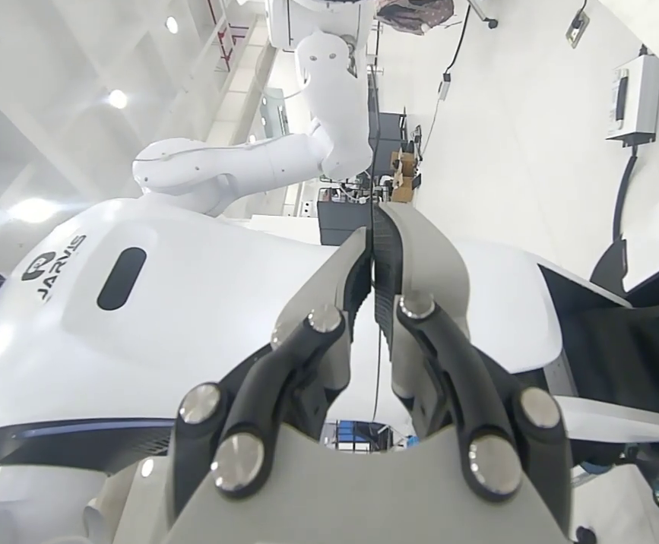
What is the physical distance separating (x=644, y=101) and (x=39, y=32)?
206.30 inches

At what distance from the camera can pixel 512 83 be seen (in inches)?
71.16

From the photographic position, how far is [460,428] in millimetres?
65

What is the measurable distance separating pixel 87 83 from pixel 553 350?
5421mm

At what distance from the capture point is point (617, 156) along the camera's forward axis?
1.063 meters

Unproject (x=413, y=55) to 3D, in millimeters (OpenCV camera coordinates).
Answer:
(1198, -3063, 4265)

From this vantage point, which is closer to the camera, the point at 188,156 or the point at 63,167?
the point at 188,156

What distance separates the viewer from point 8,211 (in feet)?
12.857

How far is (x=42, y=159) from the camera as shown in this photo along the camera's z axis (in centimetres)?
396.5

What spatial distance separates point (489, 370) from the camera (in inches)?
3.02

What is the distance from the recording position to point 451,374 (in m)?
0.073

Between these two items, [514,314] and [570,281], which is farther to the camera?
[570,281]

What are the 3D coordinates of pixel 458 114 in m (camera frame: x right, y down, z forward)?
(1.195, -1.450, 2.801)

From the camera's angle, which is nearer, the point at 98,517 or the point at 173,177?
the point at 98,517

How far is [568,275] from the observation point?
51.5 centimetres

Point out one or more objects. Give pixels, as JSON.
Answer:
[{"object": "zip tie", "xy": [372, 198]}]

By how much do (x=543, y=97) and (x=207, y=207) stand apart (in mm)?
1795

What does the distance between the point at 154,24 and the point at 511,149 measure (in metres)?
5.345
